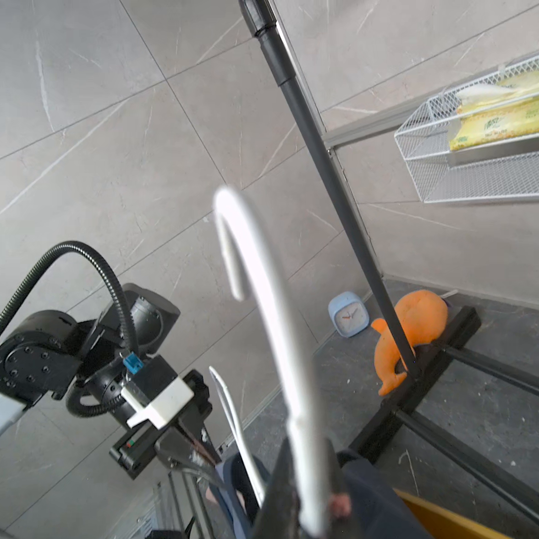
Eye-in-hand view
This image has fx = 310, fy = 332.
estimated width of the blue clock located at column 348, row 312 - 9.0cm
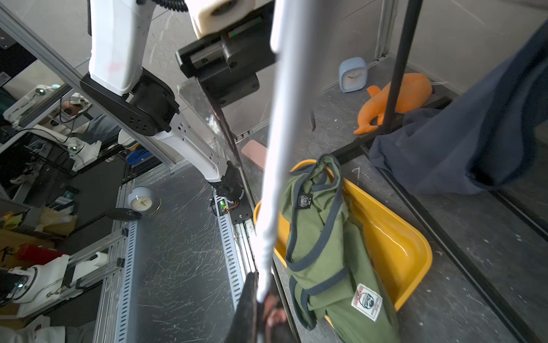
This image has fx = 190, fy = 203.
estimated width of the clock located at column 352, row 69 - 9.5cm
